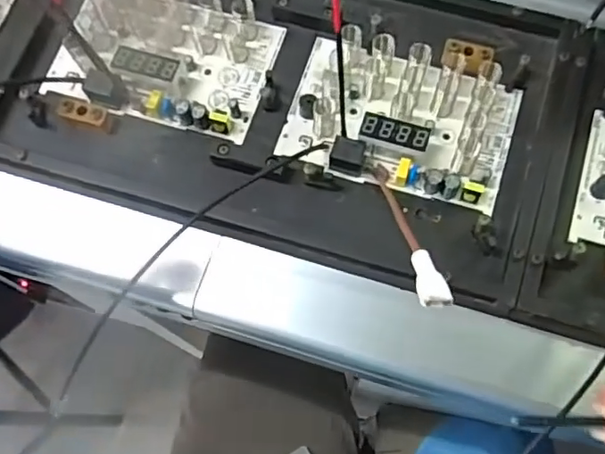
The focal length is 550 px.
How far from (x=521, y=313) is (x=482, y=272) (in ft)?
0.103

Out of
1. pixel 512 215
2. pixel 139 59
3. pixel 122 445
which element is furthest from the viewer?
pixel 122 445

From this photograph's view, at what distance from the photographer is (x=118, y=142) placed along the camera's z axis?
361 mm

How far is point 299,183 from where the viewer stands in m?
0.342

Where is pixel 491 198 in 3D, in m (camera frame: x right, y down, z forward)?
(0.114, -0.016, 0.332)

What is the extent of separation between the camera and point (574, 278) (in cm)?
30.7

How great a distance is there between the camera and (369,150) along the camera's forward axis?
348mm

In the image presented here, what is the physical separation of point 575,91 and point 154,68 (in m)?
0.259

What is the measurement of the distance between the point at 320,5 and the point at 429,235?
0.169m

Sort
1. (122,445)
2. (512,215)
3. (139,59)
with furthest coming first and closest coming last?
(122,445) > (139,59) > (512,215)

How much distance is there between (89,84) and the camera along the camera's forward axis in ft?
1.170

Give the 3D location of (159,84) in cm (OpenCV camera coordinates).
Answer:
(-8.8, -8.7, 36.7)

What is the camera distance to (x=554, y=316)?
292mm

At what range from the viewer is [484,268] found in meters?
0.312

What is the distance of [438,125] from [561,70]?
0.082 metres

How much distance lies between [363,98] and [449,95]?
0.053 m

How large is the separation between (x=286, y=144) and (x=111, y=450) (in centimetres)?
85.1

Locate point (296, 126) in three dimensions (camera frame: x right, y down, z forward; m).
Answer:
(-0.002, -0.061, 0.357)

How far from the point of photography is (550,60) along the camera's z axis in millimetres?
359

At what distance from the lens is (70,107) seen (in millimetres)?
357

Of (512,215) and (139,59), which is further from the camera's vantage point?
(139,59)

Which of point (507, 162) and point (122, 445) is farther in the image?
point (122, 445)

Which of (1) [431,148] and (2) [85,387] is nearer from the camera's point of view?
(1) [431,148]
